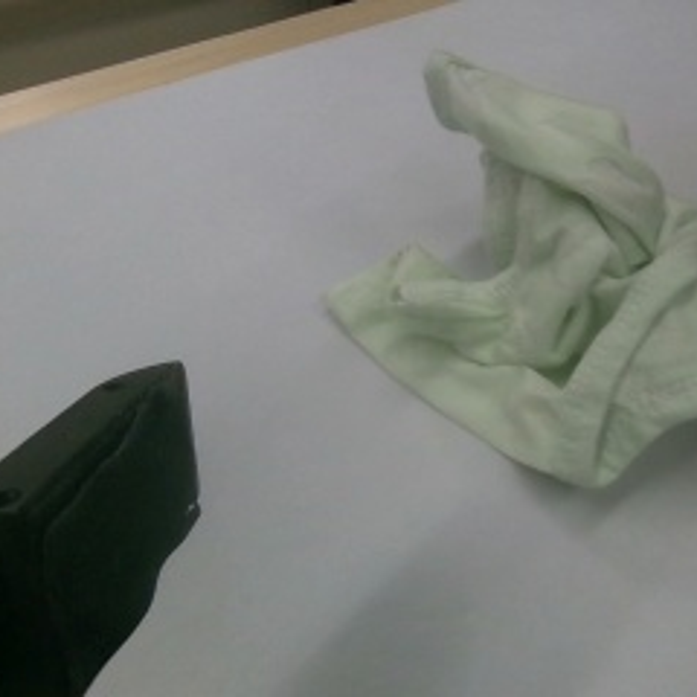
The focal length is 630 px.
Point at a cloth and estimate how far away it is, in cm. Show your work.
Location: (564, 335)
Endpoints: (493, 448), (628, 139)
Span in the image = √((628 - 493)² + (448 - 139)²) = 337 px
Real span ≈ 9.6 cm
Depth = focal length × real span / span in the image = 630 × 9.6 / 337 = 17.9 cm
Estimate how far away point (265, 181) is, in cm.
27.8
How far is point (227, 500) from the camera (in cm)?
16.7
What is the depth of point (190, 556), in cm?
15.6
